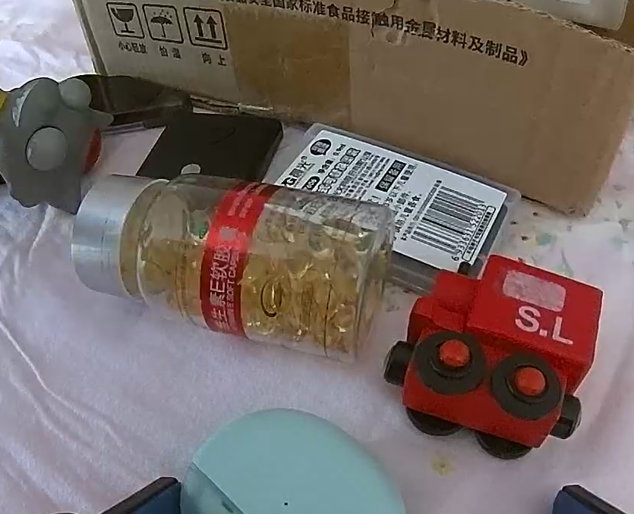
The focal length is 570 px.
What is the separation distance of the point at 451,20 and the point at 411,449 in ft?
0.436

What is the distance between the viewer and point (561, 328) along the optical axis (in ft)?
0.465

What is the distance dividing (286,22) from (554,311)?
0.140 metres

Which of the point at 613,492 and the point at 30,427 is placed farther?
the point at 30,427

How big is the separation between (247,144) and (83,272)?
0.090 metres

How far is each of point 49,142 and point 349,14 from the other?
114mm

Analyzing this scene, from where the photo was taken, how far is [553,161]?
0.600ft

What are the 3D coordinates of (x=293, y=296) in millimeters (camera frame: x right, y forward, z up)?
(-6, 145, -10)

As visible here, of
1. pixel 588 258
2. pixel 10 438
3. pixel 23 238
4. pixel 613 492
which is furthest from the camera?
pixel 23 238

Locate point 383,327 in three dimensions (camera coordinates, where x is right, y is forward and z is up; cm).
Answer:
(2.1, 17.7, -2.2)

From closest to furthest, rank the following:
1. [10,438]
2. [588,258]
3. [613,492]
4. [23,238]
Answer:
[613,492] < [10,438] < [588,258] < [23,238]

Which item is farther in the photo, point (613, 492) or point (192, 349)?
point (192, 349)

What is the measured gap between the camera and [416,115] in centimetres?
20.2

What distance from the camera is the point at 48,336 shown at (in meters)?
0.184

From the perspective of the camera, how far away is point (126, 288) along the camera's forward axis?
0.162 m

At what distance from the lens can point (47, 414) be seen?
6.51 inches

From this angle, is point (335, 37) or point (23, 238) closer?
point (335, 37)

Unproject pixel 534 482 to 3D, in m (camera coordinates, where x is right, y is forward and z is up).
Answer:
(0.061, 0.142, -0.063)

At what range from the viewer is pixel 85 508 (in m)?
0.146

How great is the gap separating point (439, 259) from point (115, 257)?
0.101 metres

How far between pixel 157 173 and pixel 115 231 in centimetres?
6.6

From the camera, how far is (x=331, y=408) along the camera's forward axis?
0.161 metres

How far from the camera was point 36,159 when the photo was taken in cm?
18.9
